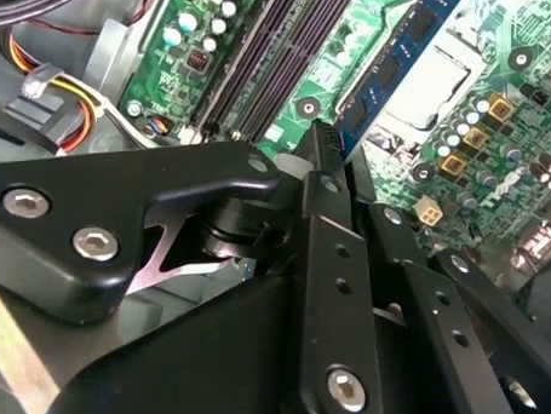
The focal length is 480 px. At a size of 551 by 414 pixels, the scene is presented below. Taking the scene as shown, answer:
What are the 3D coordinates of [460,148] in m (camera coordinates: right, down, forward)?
(0.099, -0.031, 0.250)

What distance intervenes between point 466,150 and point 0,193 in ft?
0.754

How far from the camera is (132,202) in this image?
8.7cm

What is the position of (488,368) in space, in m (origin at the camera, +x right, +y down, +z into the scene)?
(0.037, 0.028, 0.083)

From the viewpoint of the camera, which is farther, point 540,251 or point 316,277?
point 540,251

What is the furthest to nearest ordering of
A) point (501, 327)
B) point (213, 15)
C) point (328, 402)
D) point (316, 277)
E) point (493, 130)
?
point (493, 130) > point (213, 15) > point (501, 327) > point (316, 277) > point (328, 402)

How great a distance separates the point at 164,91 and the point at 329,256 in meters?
0.166

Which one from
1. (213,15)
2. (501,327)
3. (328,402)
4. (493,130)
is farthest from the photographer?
(493,130)

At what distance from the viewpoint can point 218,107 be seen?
23.0 cm

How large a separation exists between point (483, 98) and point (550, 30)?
0.138ft

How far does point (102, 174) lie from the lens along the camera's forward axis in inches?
3.51

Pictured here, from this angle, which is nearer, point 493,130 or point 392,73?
point 392,73

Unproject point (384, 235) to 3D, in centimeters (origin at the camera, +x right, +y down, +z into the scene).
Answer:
(2.7, 0.7, 11.8)

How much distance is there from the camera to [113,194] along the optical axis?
8.6 cm

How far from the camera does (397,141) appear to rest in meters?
0.243

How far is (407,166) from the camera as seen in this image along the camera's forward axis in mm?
256

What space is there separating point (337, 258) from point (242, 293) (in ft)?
0.066

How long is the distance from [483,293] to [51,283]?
9.4 cm

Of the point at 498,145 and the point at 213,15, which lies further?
the point at 498,145

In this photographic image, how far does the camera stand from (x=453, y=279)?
4.54 inches

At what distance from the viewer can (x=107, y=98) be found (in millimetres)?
223

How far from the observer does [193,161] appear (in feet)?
0.348
